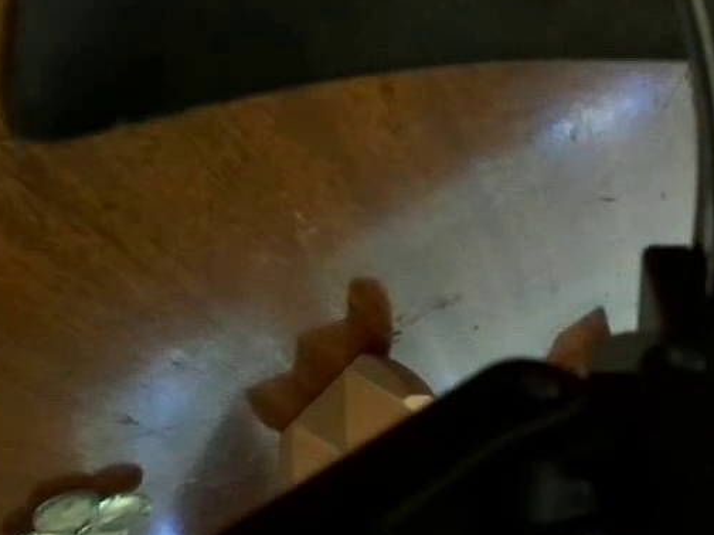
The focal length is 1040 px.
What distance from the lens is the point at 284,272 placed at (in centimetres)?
27.8

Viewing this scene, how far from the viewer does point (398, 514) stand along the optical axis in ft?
0.33

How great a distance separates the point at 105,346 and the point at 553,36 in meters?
0.14

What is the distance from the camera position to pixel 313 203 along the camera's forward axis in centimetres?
25.4

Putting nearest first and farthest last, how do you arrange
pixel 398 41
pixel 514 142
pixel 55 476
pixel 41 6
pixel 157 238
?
1. pixel 41 6
2. pixel 398 41
3. pixel 157 238
4. pixel 514 142
5. pixel 55 476

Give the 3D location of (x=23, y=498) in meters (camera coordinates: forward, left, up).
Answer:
(0.340, 0.100, -0.070)

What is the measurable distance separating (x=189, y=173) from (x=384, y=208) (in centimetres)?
6.2

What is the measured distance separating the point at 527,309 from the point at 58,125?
0.25 metres

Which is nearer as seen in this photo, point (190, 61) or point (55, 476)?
point (190, 61)

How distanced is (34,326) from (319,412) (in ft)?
0.42

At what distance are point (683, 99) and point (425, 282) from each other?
0.10m

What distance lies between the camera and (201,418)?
34.1 centimetres

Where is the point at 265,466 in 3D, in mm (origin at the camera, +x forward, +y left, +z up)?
(407, 33, -75)

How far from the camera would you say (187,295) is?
0.27 metres

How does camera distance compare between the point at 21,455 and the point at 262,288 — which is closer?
the point at 262,288

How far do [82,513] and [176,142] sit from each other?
18.2cm

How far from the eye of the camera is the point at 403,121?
239mm

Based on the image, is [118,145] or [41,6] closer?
[41,6]

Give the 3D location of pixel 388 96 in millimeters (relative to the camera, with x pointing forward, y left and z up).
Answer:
(227, -7, 38)

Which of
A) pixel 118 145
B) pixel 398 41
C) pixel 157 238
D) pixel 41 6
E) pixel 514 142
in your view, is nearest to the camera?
pixel 41 6

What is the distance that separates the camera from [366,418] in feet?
1.14

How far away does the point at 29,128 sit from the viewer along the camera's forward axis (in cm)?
14.3

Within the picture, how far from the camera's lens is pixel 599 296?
0.40 m
